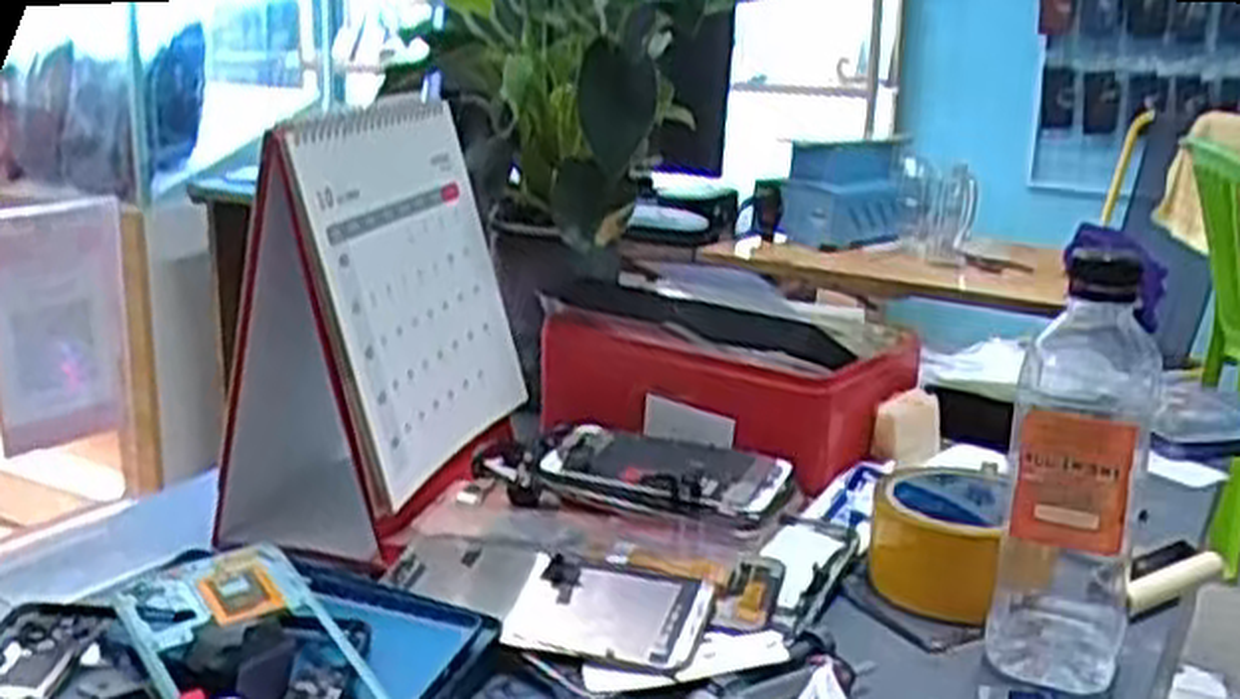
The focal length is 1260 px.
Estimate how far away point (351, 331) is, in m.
0.679
